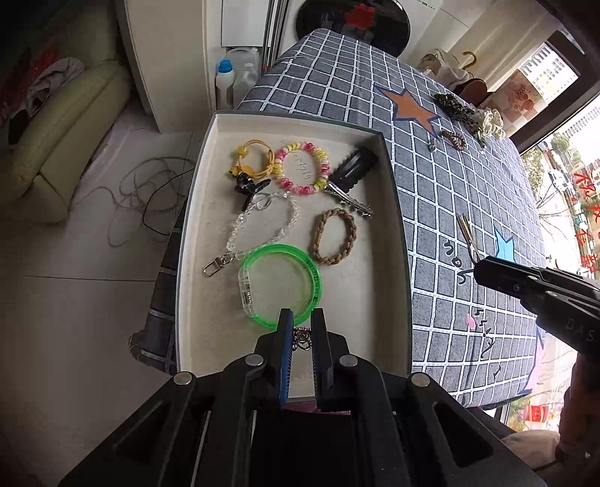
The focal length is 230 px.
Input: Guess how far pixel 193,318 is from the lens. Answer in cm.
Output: around 19.5 cm
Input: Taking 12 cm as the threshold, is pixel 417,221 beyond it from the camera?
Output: yes
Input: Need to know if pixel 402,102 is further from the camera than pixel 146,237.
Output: no
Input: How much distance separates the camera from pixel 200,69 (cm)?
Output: around 55.9 cm
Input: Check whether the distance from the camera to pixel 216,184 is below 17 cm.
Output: no
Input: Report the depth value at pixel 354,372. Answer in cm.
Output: around 7.2 cm
